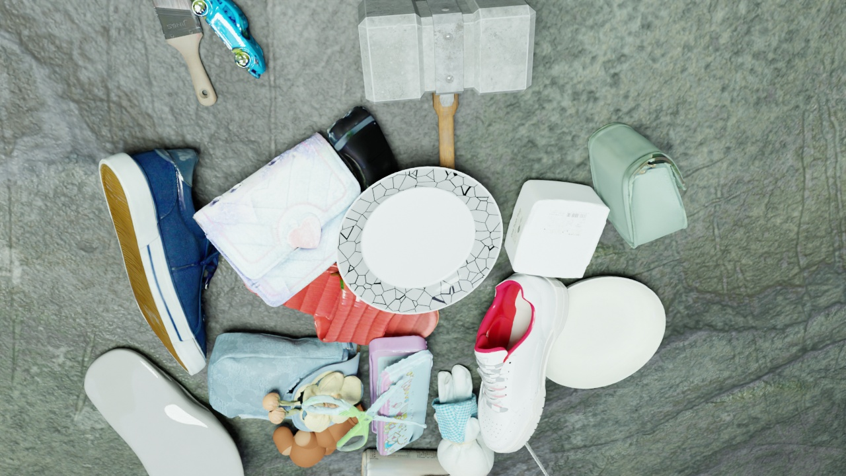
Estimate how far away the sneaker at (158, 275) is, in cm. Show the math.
Edge pixels: (145, 151), (194, 374)
Real span across the view ≈ 26.4 cm
Apparent span = √((194 − 145)² + (374 − 151)²) = 228 px
Focal length ≈ 610 px
Depth = focal length × real span ÷ apparent span = 610 × 26.4 ÷ 228 = 70.6 cm
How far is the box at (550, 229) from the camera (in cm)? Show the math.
Edge pixels: (507, 229), (603, 229)
Real span across the view ≈ 11.6 cm
Apparent span = 603 − 507 = 96 px
Depth = focal length × real span ÷ apparent span = 610 × 11.6 ÷ 96 = 73.7 cm
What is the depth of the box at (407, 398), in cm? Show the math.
Edge pixels: (398, 336), (402, 447)
Real span across the view ≈ 14.7 cm
Apparent span = √((402 − 398)² + (447 − 336)²) = 111 px
Depth = focal length × real span ÷ apparent span = 610 × 14.7 ÷ 111 = 80.8 cm
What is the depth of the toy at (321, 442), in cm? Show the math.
Edge pixels: (273, 433), (356, 423)
Real span across the view ≈ 11.8 cm
Apparent span = √((356 − 273)² + (433 − 423)²) = 84 px
Depth = focal length × real span ÷ apparent span = 610 × 11.8 ÷ 84 = 85.7 cm
